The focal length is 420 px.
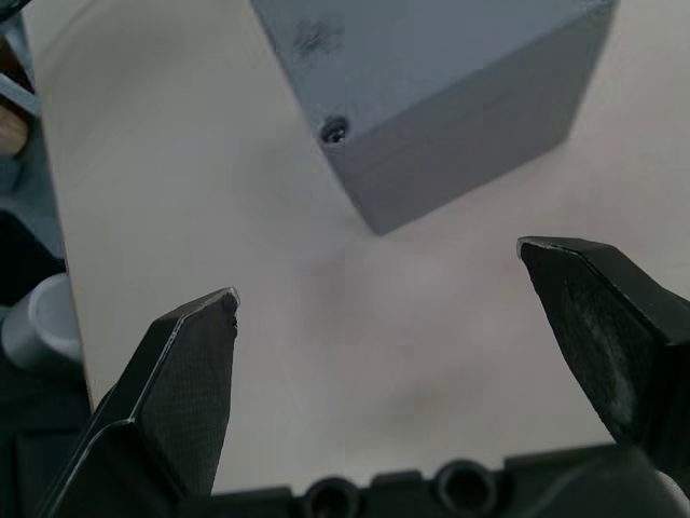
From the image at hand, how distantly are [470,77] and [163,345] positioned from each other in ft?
0.299

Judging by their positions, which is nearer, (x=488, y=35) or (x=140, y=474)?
(x=140, y=474)

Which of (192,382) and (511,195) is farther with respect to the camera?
(511,195)

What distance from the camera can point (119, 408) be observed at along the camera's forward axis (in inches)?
2.42

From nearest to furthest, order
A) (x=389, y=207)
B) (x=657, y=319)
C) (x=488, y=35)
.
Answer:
(x=657, y=319)
(x=488, y=35)
(x=389, y=207)

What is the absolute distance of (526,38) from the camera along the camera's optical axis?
0.101 meters

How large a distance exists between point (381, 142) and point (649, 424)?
83mm

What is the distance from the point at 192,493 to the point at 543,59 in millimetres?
122

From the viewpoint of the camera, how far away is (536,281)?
10.0 cm

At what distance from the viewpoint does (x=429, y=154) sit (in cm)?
12.8

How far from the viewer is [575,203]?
5.75 inches

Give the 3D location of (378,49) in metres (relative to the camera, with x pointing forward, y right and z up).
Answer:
(0.112, 0.009, 0.055)

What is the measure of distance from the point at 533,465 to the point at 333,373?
10.3 centimetres

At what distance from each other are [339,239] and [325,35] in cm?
7.4

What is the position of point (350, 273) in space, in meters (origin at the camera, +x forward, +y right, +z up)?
(0.161, 0.002, -0.007)

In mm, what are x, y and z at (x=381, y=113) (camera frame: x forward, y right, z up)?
(105, 9, 35)

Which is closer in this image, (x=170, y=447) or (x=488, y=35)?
(x=170, y=447)

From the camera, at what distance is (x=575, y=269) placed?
3.09 inches

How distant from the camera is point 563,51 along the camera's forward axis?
0.105 metres

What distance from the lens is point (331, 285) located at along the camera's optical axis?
0.161 meters

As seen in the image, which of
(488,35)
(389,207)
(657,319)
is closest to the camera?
(657,319)

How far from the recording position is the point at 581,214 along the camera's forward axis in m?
0.144
